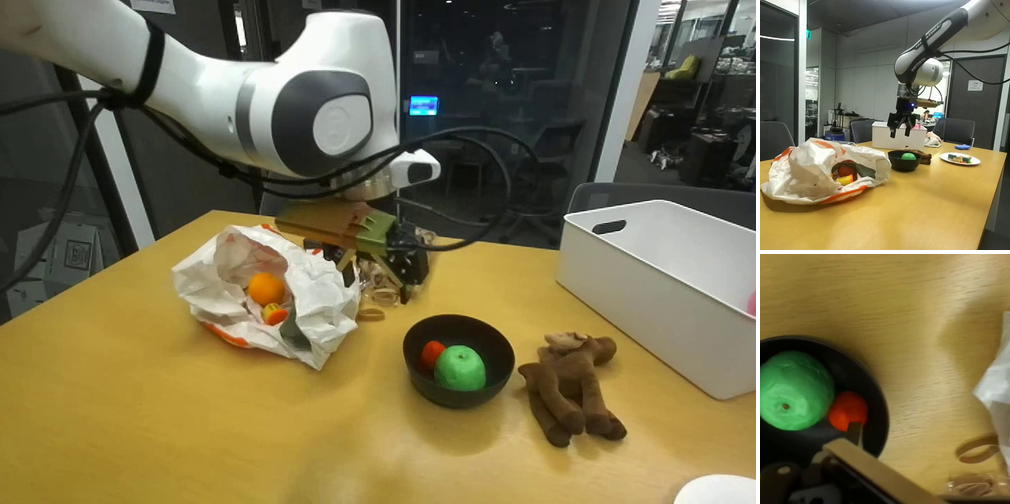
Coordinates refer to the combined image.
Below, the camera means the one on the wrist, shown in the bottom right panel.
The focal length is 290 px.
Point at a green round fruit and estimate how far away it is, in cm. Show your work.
Location: (791, 394)
Endpoints: (764, 362), (819, 420)
Size in the image = √((819 - 764)² + (420 - 362)²) = 80 px
Real size ≈ 7.5 cm
Depth = focal length · real size / size in the image = 290 · 7.5 / 80 = 27.2 cm
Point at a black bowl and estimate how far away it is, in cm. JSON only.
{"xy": [791, 445], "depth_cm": 34.6}
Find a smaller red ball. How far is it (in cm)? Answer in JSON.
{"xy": [848, 407], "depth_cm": 29.7}
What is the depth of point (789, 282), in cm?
28.8
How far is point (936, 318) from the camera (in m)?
0.302
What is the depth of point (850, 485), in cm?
9.7
